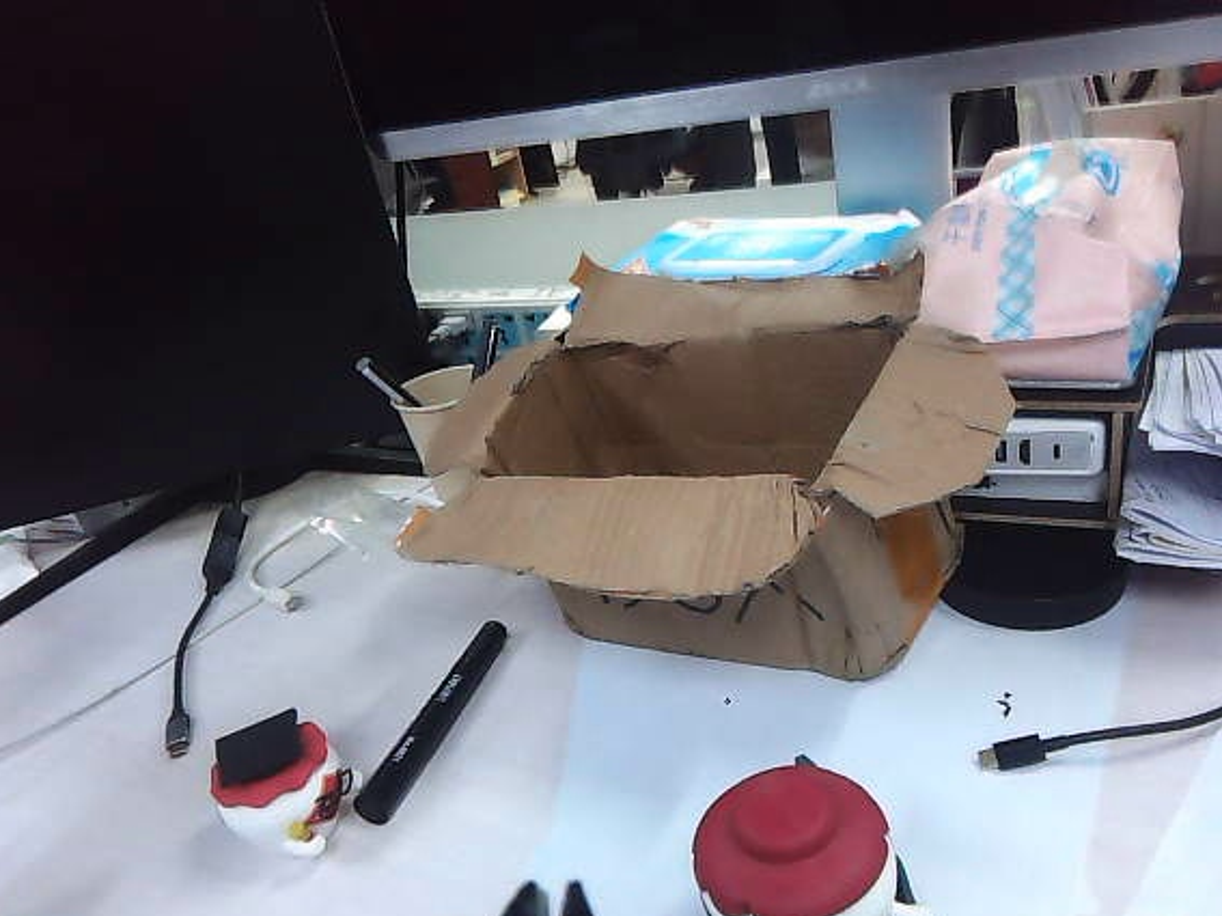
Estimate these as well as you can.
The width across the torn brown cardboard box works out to 19.8 centimetres.
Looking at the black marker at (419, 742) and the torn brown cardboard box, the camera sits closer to the torn brown cardboard box.
